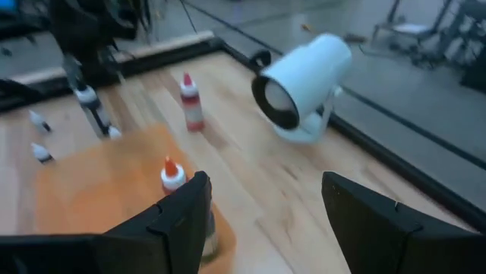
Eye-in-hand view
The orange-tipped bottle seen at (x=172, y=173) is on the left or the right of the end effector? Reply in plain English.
With respect to the fingers, the orange-tipped bottle seen at (x=172, y=173) is located on the left.
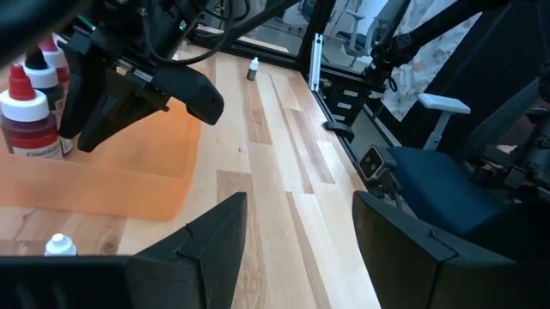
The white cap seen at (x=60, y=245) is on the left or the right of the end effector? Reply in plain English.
With respect to the fingers, the white cap seen at (x=60, y=245) is located on the left.
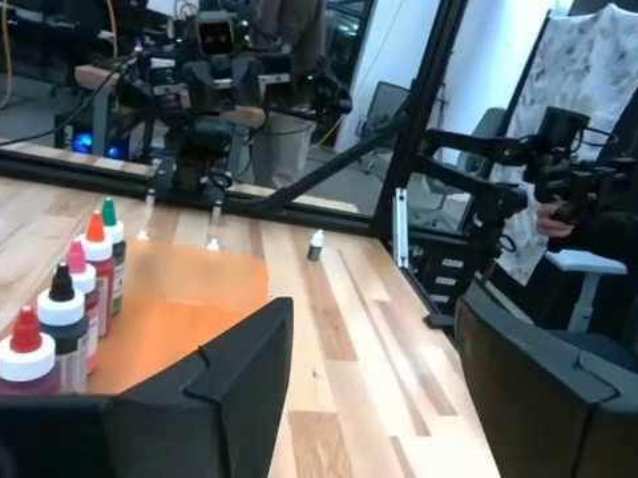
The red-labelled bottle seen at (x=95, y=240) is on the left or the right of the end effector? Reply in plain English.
With respect to the fingers, the red-labelled bottle seen at (x=95, y=240) is located on the left.
